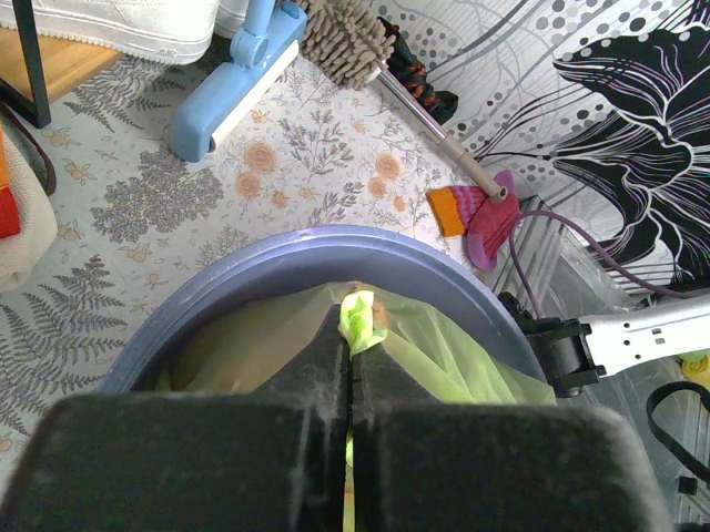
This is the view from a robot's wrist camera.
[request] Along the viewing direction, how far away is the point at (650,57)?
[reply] 533 millimeters
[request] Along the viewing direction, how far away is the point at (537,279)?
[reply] 708 millimeters
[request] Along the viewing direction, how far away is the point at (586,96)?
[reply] 607 millimeters
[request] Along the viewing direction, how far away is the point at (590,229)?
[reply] 766 millimeters
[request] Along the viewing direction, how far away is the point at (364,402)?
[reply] 74 millimeters
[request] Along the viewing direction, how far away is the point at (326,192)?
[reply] 544 millimeters
